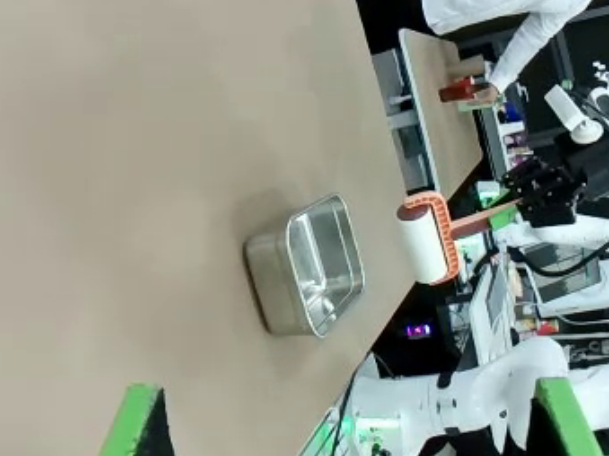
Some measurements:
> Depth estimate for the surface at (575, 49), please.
168.6 in.
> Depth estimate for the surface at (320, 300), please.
29.4 in.
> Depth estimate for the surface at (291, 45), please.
34.1 in.
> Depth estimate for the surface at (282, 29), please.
33.2 in.
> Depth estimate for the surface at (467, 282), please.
87.0 in.
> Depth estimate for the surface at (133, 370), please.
18.3 in.
